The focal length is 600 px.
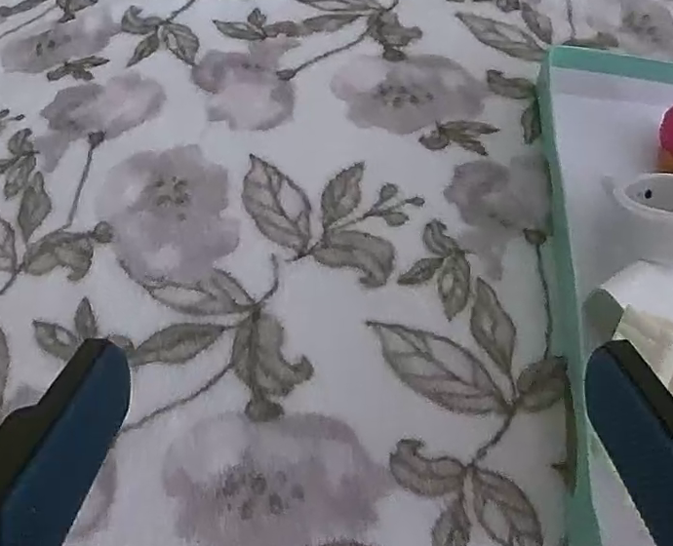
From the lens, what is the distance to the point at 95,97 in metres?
0.291

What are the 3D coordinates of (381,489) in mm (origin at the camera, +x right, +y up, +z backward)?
(15, -77, -203)

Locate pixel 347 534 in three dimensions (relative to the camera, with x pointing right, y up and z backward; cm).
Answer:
(0.3, -9.2, -19.5)

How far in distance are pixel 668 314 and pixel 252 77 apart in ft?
0.745

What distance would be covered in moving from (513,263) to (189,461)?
0.151 meters

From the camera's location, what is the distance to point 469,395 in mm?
219

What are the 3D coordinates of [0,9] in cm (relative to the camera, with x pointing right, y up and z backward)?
(-23.4, 17.1, -33.5)

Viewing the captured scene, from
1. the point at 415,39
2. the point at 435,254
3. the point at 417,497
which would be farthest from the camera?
the point at 415,39

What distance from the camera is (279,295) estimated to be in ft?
0.782

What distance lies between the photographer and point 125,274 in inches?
9.53

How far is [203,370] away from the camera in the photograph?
0.223 m

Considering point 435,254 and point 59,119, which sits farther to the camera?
point 59,119

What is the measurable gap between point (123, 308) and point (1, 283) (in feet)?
0.206

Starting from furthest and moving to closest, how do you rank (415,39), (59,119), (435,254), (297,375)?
(415,39)
(59,119)
(435,254)
(297,375)

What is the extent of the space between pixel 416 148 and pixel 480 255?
6.2 cm

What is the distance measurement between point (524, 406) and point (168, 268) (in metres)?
0.152

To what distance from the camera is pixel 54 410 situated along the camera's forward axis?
0.281ft

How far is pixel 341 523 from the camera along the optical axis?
0.197m

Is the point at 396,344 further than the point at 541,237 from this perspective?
No

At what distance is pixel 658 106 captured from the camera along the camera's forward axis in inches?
11.17

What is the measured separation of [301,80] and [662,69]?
19.1cm

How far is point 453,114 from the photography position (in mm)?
284

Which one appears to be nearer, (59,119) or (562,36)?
(59,119)
